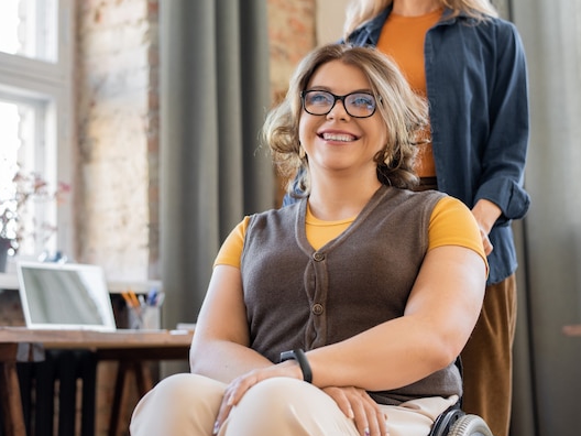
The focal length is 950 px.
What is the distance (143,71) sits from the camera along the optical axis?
3.33 meters

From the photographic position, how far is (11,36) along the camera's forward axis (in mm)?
3261

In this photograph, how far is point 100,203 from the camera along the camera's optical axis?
3363 millimetres

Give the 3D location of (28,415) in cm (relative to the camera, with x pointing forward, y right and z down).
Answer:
(280, -77, 58)

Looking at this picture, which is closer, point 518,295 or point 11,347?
point 11,347

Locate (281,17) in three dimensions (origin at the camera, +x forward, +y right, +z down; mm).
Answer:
(3942, -39, -833)

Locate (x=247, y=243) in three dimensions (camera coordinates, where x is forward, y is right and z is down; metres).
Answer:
(1.65, -0.08, 0.04)

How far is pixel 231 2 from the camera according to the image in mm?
3393

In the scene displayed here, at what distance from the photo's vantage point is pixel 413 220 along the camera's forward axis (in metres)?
1.52

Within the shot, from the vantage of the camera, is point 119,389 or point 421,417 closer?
point 421,417

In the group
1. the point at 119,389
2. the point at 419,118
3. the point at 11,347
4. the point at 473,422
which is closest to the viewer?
the point at 473,422

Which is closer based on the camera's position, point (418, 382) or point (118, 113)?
point (418, 382)

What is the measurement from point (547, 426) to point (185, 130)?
1.69 m

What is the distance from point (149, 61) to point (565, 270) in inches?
66.1

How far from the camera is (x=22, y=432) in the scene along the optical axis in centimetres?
228

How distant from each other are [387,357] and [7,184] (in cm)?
205

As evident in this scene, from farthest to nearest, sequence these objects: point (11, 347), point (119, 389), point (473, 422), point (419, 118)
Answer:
point (119, 389)
point (11, 347)
point (419, 118)
point (473, 422)

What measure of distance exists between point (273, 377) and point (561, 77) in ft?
8.37

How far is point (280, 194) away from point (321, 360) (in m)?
2.31

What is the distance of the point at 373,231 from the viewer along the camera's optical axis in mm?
1523

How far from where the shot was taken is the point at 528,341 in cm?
352

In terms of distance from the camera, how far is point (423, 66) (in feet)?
6.39

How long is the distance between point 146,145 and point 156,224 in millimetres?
274
